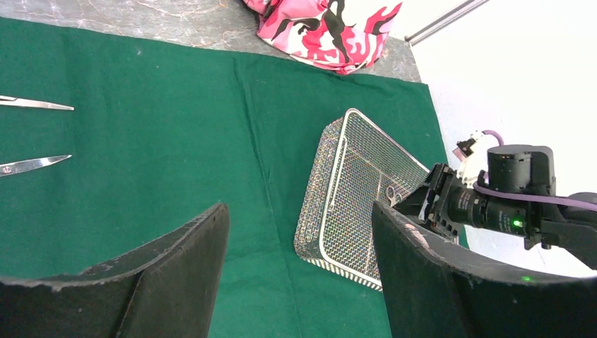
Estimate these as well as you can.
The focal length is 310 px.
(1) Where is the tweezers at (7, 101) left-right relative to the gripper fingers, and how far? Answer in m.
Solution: I'd say 0.272m left.
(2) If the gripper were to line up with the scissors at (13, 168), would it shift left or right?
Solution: Looks like left.
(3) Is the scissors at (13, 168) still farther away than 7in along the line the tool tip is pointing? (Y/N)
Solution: N
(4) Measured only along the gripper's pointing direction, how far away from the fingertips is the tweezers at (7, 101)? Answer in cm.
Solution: Looks like 14.8cm.
